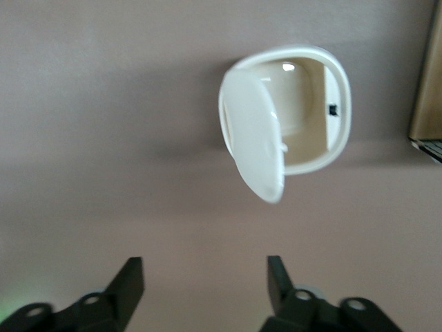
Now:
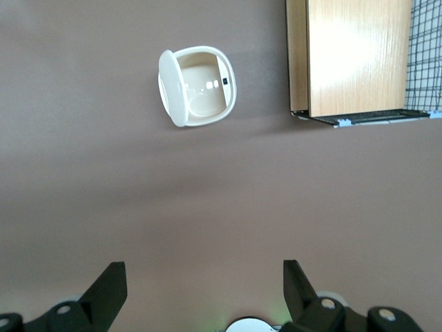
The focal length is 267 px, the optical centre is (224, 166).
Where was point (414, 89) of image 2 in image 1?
out of view
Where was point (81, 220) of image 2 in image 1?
[110, 240]
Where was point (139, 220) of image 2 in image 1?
[178, 248]
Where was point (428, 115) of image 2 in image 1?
out of view
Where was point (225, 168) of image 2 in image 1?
[295, 203]
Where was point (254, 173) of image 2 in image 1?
[334, 214]
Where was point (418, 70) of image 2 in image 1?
out of view
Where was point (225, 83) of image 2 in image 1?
[332, 113]
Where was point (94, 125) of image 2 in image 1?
[124, 134]
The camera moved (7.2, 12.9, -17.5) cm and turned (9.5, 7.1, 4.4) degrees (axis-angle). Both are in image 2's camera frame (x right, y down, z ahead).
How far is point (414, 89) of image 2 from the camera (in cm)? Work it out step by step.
In image 1: out of view, so can't triangulate
Estimated depth ≈ 41.2 cm
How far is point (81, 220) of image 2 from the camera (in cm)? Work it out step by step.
In image 1: (110, 240)
Lens distortion: small
Corrected for the turn = (110, 240) rotated by (-9.5, -7.1, -4.4) degrees = (68, 309)
Parallax in y = 309 - 220 = 89 px
Pixels from centre = 309 - 166 = 143 px
Depth = (focal length × move down - pixels from centre × move ahead) / parallax = (267 × 12.9 - 143 × (-17.5)) / 89 = (3444.3 - (-2502.5)) / 89 = 5946.8 / 89 = 66.8 cm
